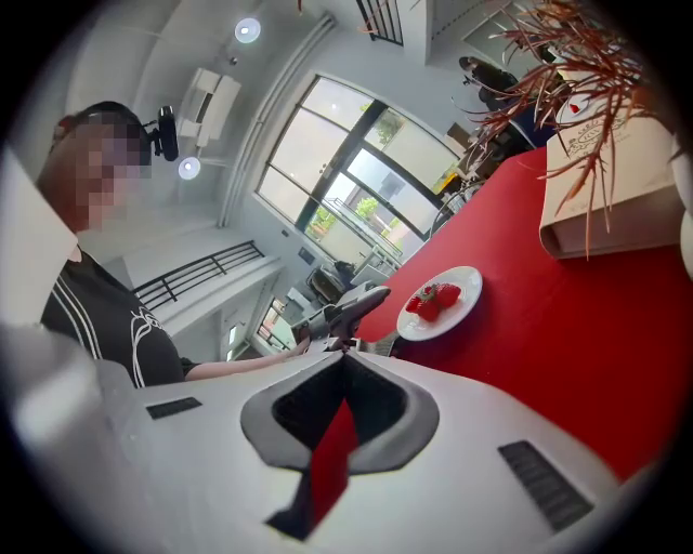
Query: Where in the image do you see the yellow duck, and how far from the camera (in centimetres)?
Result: can't see any yellow duck
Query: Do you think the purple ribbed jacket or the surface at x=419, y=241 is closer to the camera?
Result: no purple ribbed jacket visible
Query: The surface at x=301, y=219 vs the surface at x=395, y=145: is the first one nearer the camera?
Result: no
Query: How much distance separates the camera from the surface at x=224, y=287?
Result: roughly 308 cm
